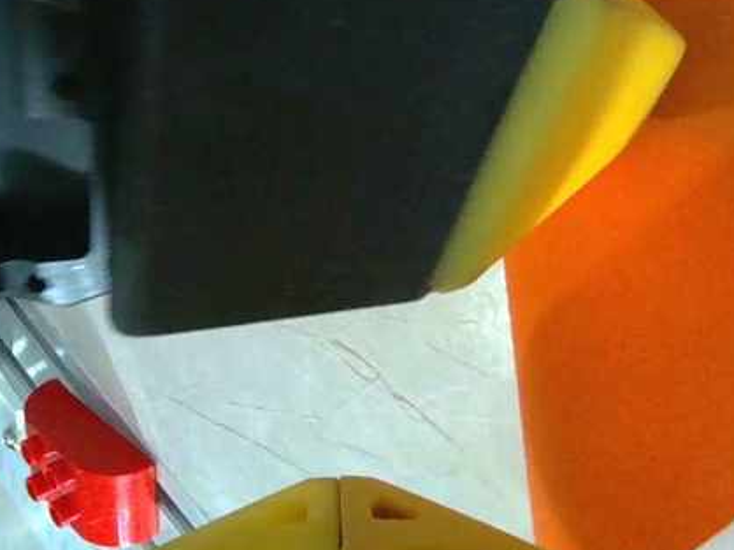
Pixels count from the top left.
Query: How far does the red block lie from the point of view of this shot?
Result: about 218 mm
Query: From the image, estimate how long the red block really is.
Result: about 60 mm
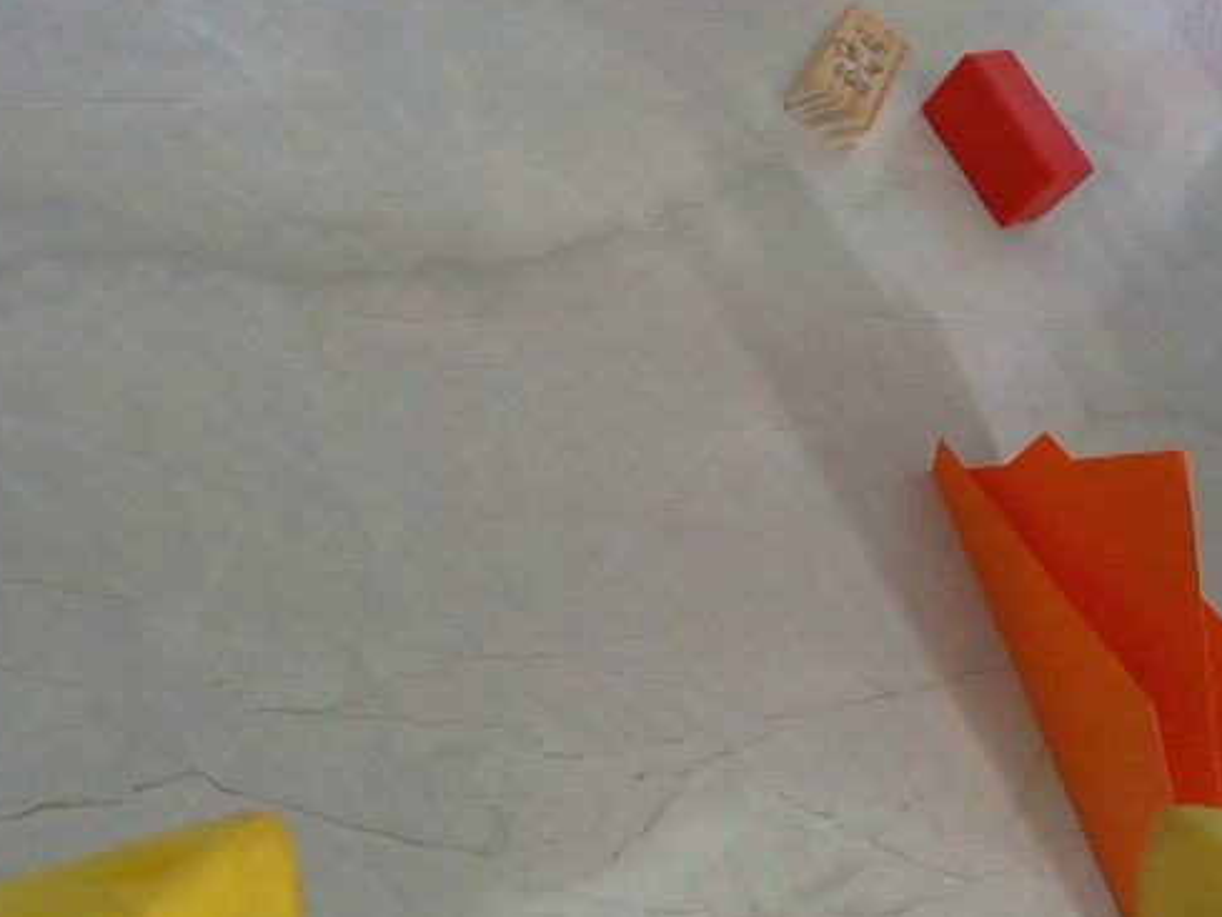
Query: How far does the red block lie from the point of view of this shot?
Result: about 362 mm
